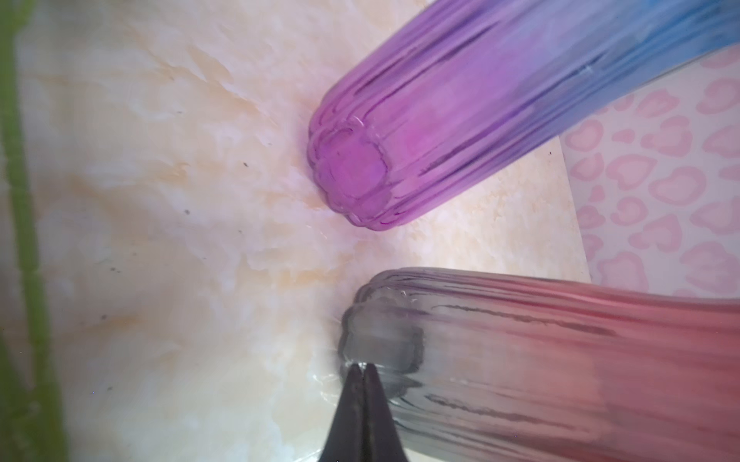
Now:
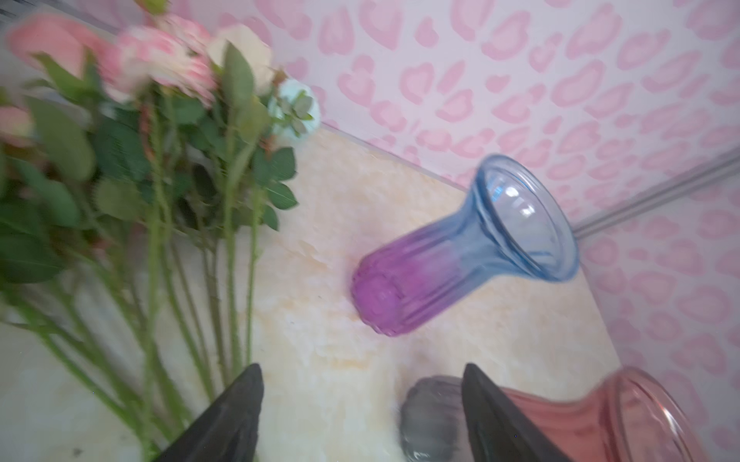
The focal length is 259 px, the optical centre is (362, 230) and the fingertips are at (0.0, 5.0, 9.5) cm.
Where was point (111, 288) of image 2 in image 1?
out of view
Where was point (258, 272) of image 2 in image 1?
[80, 97]
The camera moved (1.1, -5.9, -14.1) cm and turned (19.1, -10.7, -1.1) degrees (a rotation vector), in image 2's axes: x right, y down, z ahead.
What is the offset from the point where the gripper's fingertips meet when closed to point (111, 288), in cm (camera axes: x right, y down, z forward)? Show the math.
Match in image 1: out of view, so can't triangulate
Depth by eye ≈ 21.4 cm
Right of the camera ≈ -20.7 cm
Down from the camera ≈ 4.5 cm
From the fingertips = (right, down, depth) - fingertips = (-20.7, 4.5, 21.4) - (0.0, 5.0, 9.5) = (-20.7, -0.5, 11.9) cm
Between the fingers? no
